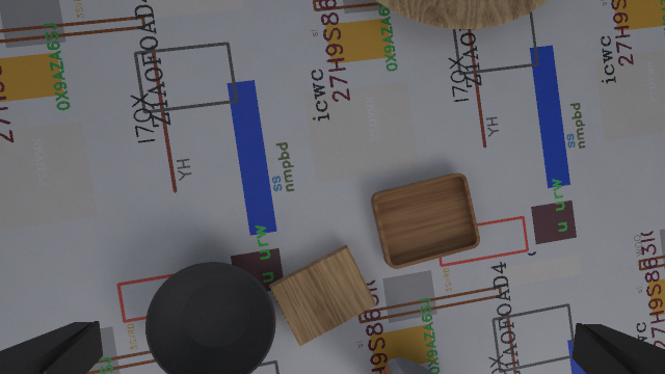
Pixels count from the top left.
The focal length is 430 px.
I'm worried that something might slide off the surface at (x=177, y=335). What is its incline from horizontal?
42°.
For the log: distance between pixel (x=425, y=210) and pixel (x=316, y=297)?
0.114 m.
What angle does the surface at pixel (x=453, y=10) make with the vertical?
69°.
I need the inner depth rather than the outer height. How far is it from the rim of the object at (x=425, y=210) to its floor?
0.008 m.
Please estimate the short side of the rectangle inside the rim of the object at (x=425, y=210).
0.058 m.
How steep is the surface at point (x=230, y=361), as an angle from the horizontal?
46°.
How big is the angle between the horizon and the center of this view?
83°.
